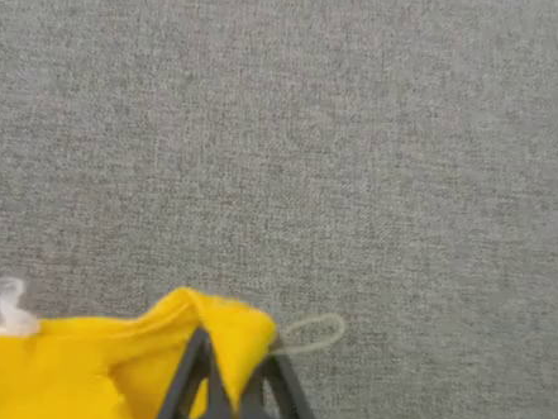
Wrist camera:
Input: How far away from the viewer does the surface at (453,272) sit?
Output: 17.1 cm.
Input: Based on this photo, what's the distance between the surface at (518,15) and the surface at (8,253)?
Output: 18.6 cm.
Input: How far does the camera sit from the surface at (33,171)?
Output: 16.4 cm.
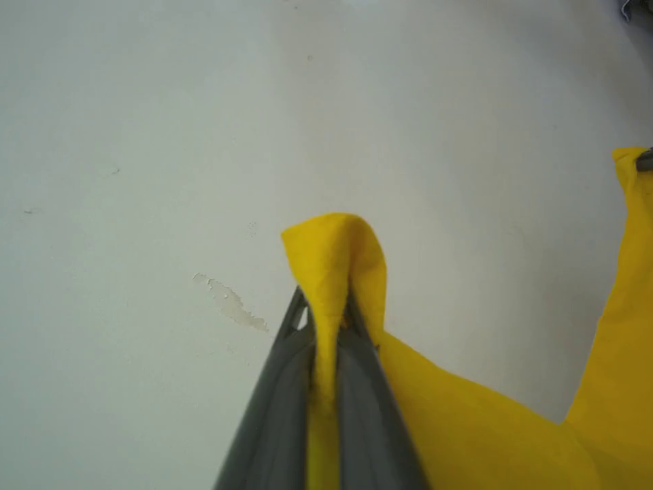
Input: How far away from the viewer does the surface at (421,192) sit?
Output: 44.0 cm.
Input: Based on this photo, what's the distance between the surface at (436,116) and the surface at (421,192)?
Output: 12.5 cm.
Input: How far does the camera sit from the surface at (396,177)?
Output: 44.2 cm.
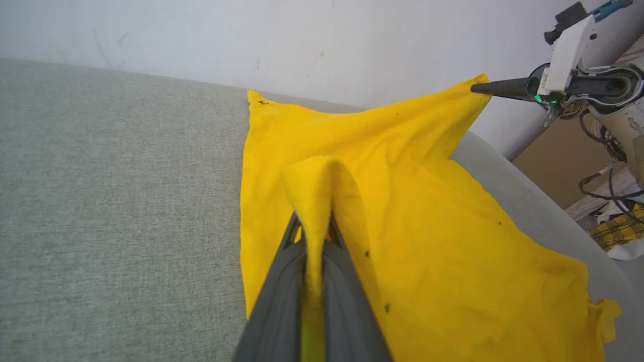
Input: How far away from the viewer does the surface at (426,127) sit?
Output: 33.0 cm.
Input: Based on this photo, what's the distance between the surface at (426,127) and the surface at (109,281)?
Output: 34.7 cm.
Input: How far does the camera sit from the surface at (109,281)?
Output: 14.1 cm.
